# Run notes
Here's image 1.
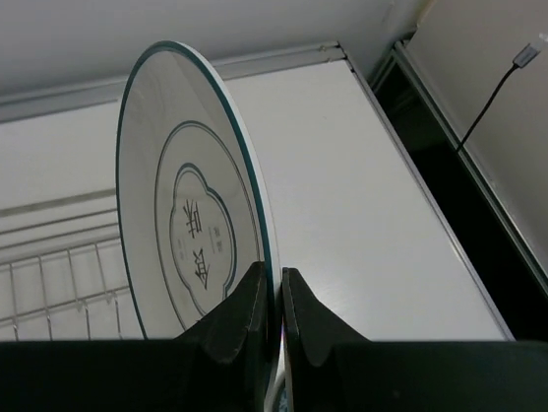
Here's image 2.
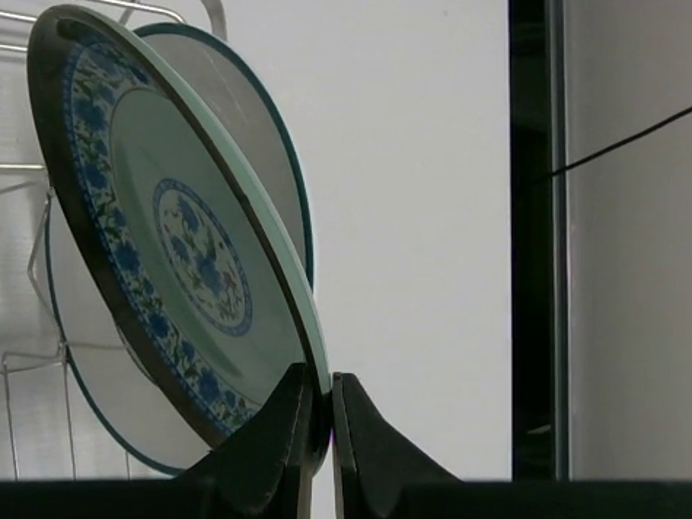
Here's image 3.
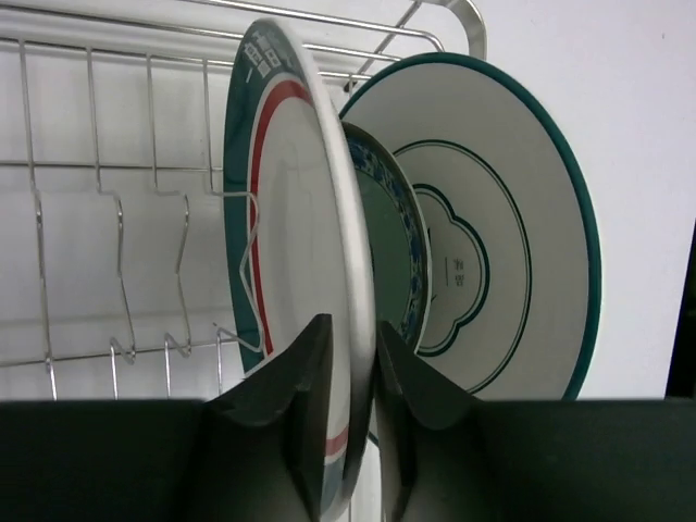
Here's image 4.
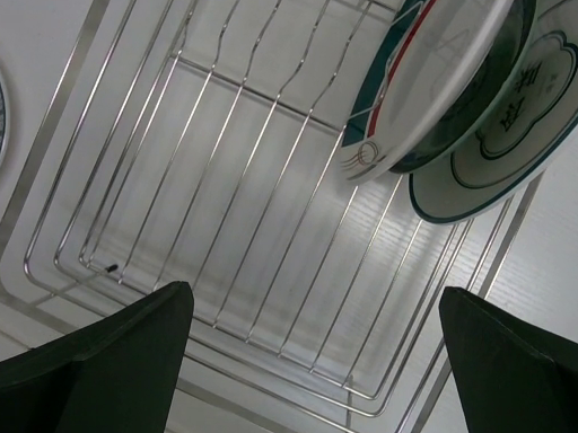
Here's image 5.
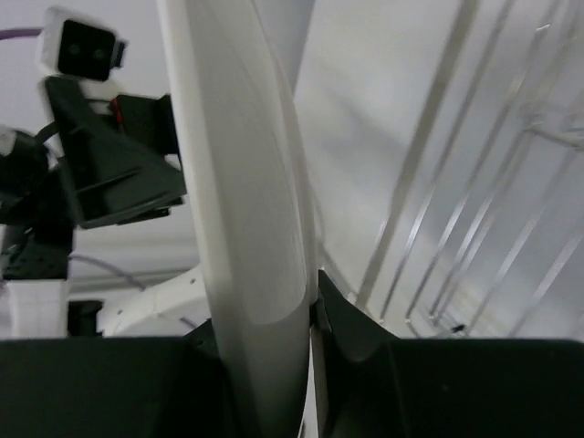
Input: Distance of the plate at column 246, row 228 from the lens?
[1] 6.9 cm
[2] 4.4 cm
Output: 1
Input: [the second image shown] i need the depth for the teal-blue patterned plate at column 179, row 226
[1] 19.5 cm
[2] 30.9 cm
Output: 1
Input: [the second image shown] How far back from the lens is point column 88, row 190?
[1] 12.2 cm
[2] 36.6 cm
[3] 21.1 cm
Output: 3
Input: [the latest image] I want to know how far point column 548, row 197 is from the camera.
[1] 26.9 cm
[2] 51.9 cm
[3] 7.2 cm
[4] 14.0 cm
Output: 1
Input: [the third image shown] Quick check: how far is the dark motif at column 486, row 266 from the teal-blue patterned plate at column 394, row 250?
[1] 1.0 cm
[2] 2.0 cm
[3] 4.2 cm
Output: 3
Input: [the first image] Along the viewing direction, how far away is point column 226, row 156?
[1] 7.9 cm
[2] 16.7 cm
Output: 2
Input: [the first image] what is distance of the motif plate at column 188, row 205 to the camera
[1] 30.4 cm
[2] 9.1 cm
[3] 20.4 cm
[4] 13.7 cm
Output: 3
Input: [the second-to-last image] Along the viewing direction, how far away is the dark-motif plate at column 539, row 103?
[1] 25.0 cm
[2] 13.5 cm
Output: 1
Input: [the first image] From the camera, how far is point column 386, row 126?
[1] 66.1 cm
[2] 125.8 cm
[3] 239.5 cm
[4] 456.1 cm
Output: 1
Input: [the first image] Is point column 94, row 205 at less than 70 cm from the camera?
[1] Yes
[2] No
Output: 1
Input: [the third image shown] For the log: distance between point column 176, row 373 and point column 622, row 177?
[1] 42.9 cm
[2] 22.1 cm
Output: 1
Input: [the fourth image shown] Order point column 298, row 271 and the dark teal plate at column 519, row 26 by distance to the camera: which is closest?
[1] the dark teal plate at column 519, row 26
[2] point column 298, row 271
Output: 1
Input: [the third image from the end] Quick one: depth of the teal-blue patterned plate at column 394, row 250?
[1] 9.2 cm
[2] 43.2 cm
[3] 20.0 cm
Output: 3
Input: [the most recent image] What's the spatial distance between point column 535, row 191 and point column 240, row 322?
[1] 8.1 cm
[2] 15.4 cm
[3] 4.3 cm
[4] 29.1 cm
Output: 4
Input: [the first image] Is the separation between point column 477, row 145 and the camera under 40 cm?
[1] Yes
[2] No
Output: 2
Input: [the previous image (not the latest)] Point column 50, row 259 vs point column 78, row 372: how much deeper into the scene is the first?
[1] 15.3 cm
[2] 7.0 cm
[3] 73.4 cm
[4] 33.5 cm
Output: 4
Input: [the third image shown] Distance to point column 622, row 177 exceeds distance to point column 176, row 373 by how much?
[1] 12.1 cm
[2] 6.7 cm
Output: 1
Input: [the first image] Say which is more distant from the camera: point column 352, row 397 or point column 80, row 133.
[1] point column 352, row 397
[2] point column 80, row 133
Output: 2
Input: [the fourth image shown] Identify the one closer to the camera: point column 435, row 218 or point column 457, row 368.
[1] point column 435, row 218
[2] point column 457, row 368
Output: 2
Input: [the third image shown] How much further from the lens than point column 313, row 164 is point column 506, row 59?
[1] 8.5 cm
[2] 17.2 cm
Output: 2
